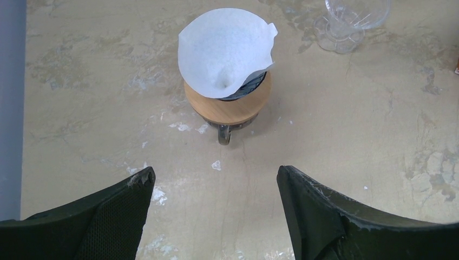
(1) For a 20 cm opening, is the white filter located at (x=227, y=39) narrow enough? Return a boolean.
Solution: True
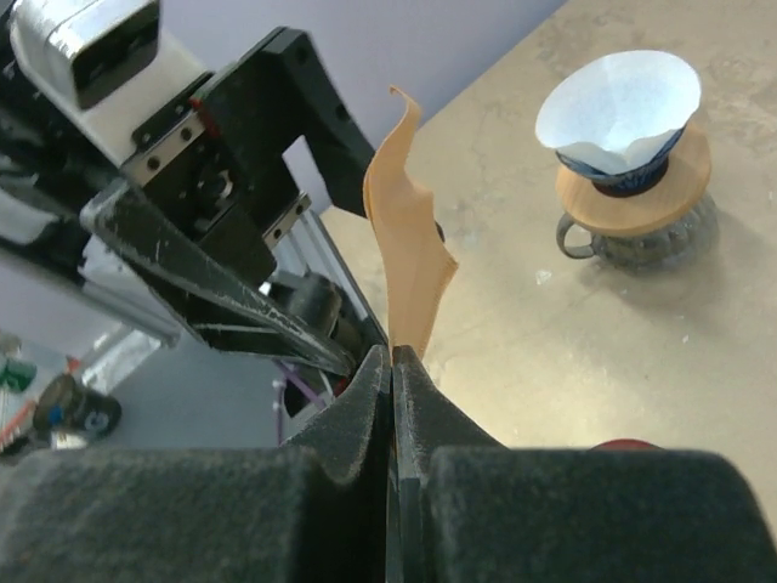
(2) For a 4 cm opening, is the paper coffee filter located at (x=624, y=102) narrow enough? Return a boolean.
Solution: False
